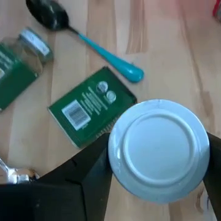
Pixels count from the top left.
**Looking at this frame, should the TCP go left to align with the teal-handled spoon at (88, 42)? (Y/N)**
Y

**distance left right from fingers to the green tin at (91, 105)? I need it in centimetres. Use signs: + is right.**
-6.2

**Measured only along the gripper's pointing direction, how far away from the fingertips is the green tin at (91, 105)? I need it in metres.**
0.106

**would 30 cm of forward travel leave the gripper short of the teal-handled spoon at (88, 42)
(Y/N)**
N

